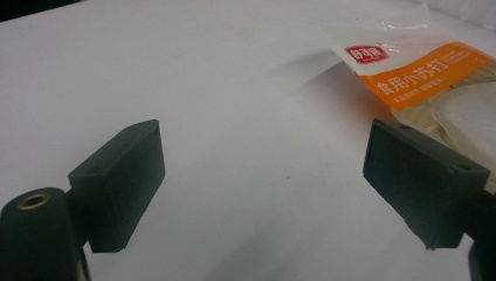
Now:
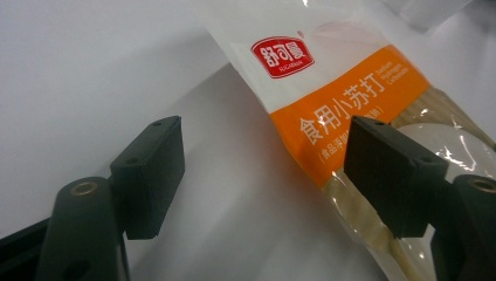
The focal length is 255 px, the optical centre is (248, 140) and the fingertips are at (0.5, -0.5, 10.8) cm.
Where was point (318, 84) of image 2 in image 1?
[392, 67]
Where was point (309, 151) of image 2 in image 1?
[387, 97]
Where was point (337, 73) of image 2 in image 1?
[407, 61]
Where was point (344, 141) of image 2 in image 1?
[412, 93]
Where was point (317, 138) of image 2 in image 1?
[390, 92]
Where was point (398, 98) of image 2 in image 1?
[460, 70]
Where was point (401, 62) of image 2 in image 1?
[465, 49]
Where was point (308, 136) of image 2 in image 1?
[383, 90]
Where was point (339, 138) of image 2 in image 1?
[408, 93]
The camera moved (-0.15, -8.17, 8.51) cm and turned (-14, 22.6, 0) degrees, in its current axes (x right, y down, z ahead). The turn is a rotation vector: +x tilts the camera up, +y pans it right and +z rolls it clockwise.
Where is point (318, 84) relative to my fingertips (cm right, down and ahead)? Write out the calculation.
Match in image 1: (392, 67)
Lens distortion: small
With the camera's turn undone = (392, 67) rotated by (14, -22.6, 0) degrees = (286, 8)
Parallax in y = 8 − 84 = -76 px
Pixels from centre = 8 − 140 = -132 px
Depth = (focal length × move down − pixels from centre × move ahead) ÷ parallax = (255 × (-8.17) − (-132) × 8.51) ÷ (-76) = (-2083.35 − (-1123.32)) ÷ (-76) = -960.03 ÷ (-76) = 12.6 cm
Right of the camera = (x − centre x) × depth ÷ focal length = (318 − 248) × 12.6 ÷ 255 = 3.5 cm
Down from the camera = (y − centre y) × depth ÷ focal length = (84 − 140) × 12.6 ÷ 255 = -2.8 cm
From the fingertips = (right, down, depth) − fingertips = (3.5, -2.8, 12.6) − (0.5, -0.5, 10.8) = (3.0, -2.3, 1.8) cm
Between the fingers? no
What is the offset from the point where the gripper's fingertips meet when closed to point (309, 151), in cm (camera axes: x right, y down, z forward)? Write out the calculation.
Match in image 1: (387, 97)
Lens distortion: small
With the camera's turn undone = (387, 97) rotated by (14, -22.6, 0) degrees = (279, 38)
Parallax in y = 38 − 151 = -113 px
Pixels from centre = 38 − 140 = -102 px
Depth = (focal length × move down − pixels from centre × move ahead) ÷ parallax = (255 × (-8.17) − (-102) × 8.51) ÷ (-113) = (-2083.35 − (-868.02)) ÷ (-113) = -1215.33 ÷ (-113) = 10.8 cm
Right of the camera = (x − centre x) × depth ÷ focal length = (309 − 248) × 10.8 ÷ 255 = 2.6 cm
Down from the camera = (y − centre y) × depth ÷ focal length = (151 − 140) × 10.8 ÷ 255 = 0.5 cm
From the fingertips = (right, down, depth) − fingertips = (2.6, 0.5, 10.8) − (0.5, -0.5, 10.8) = (2.1, 1.0, 0.0) cm
Between the fingers? maybe
